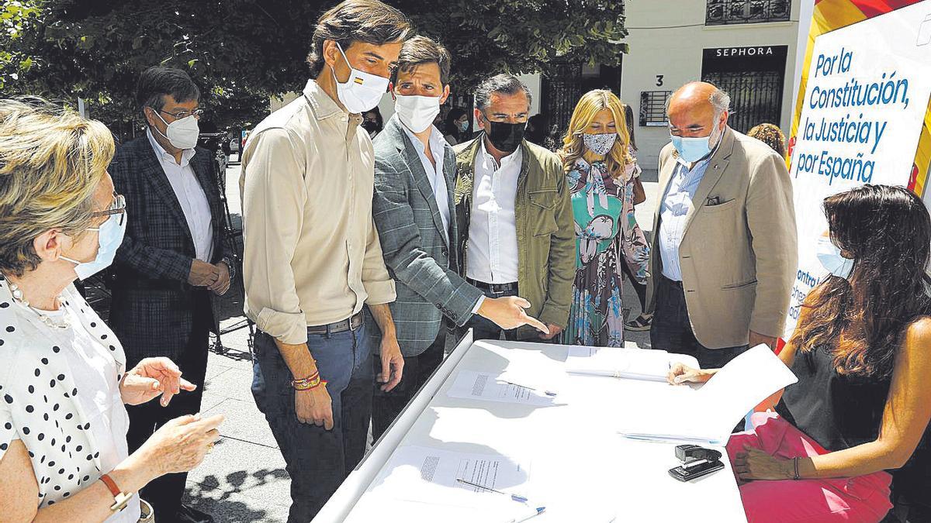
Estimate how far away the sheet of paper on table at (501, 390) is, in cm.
213.5
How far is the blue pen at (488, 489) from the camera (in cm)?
149.7
